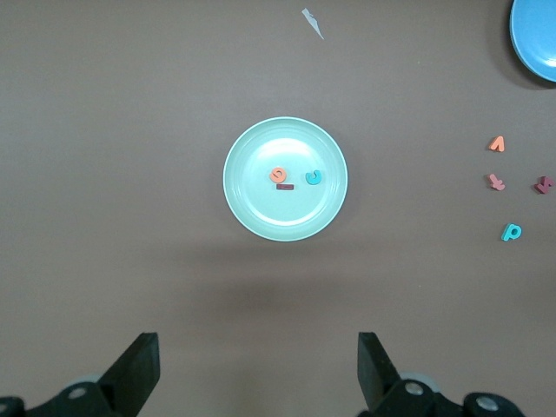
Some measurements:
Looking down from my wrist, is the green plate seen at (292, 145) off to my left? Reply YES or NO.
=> NO
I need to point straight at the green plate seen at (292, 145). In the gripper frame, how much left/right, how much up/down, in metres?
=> right: 0.028 m, up: 0.136 m
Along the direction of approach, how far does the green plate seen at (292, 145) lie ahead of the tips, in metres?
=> around 0.393 m
